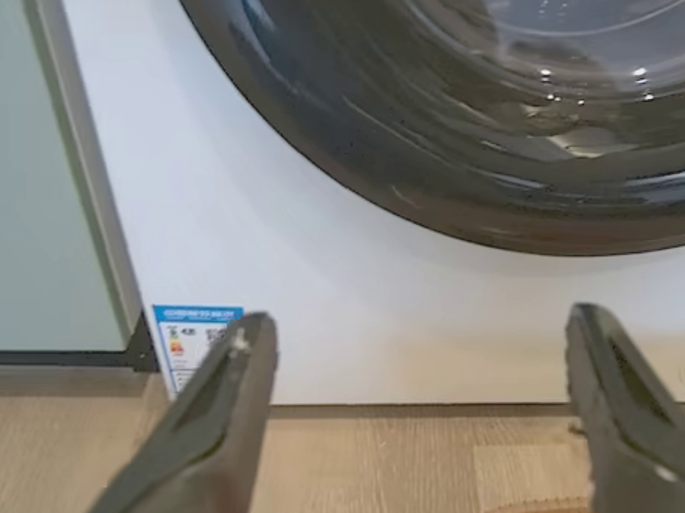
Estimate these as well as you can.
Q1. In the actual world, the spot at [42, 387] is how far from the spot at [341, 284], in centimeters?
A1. Just about 33.5 centimeters.

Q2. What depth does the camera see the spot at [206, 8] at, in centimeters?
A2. The camera is 37.8 centimeters from the spot at [206, 8].

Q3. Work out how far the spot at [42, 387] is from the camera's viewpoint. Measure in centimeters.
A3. Somewhere near 71.1 centimeters.

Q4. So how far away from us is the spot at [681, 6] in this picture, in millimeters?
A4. 400 millimeters, roughly.

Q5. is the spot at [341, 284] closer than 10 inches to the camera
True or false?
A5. false

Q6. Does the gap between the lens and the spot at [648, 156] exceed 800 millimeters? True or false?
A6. false

